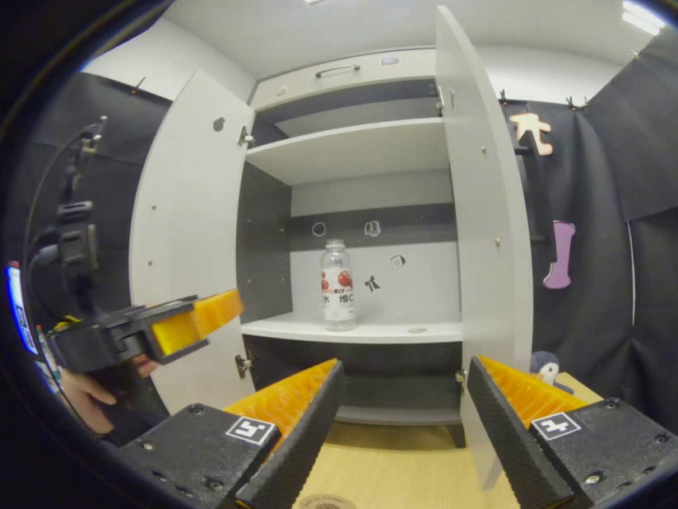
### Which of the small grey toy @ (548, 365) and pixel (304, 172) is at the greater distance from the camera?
pixel (304, 172)

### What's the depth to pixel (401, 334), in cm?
about 44.9cm

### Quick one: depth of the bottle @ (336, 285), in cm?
about 54.2cm

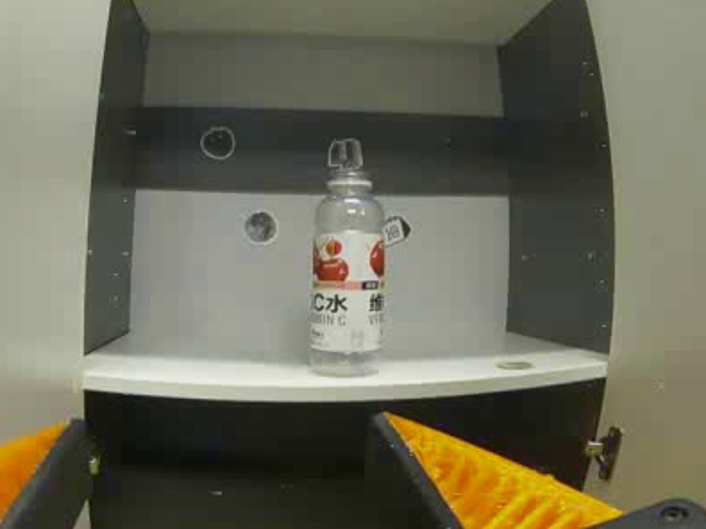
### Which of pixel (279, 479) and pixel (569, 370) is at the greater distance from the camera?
pixel (279, 479)

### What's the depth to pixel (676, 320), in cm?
about 39.5cm

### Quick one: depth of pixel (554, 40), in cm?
about 55.8cm

